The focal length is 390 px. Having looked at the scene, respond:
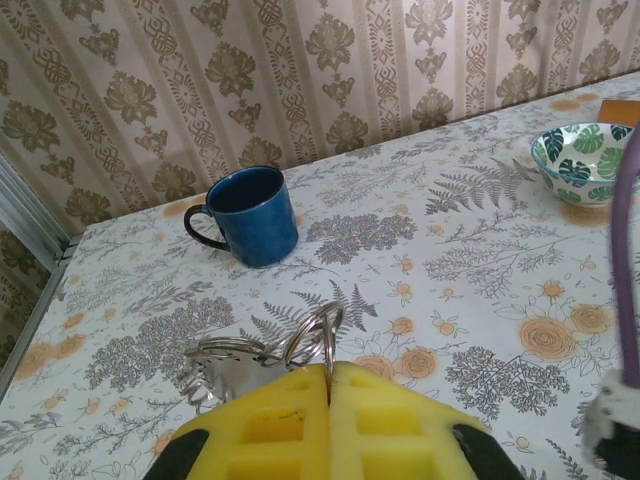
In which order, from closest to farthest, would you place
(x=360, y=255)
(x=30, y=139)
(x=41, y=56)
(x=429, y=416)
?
(x=429, y=416)
(x=360, y=255)
(x=41, y=56)
(x=30, y=139)

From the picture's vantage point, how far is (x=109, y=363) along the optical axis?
39.0 cm

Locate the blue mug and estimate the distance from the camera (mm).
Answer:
(250, 215), 395 mm

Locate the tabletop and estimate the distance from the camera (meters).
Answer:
(450,260), 0.400 meters

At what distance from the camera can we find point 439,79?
1.937 ft

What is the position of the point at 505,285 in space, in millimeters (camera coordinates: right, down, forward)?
(170, 42, 363)

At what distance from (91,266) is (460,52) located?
1.992 feet

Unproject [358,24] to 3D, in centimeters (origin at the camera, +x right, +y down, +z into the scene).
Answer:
(4.7, -29.2, 52.3)

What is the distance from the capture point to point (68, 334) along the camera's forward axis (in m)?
0.43

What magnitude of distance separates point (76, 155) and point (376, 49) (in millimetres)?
458

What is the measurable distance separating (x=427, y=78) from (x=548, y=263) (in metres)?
0.35

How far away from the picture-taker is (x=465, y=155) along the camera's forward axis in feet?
1.78

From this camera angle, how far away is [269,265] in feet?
1.49

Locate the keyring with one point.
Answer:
[312,333]

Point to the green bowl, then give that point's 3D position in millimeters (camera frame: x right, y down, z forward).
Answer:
[580, 160], at (300, -93, 450)

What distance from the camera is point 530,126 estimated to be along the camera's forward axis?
0.56 metres

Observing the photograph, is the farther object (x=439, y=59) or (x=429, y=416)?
(x=439, y=59)

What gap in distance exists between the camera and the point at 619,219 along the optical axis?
153mm

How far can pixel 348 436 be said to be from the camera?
62 mm

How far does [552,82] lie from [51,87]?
0.74m

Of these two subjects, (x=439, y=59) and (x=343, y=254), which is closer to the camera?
(x=343, y=254)
